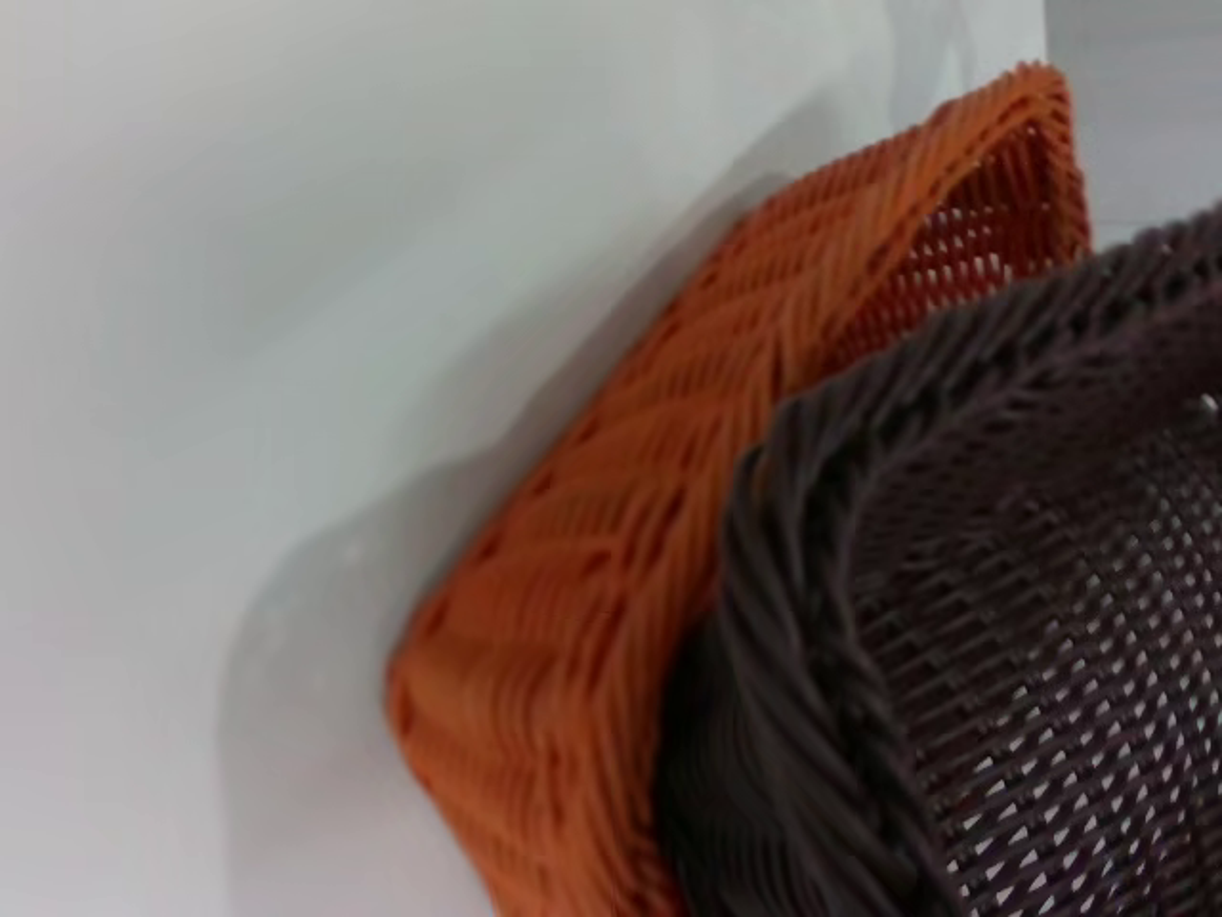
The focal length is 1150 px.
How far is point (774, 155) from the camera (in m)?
0.402
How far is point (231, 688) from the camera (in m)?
0.238
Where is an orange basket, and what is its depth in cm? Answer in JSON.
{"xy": [527, 669], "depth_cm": 22.1}
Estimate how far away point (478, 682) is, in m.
0.233
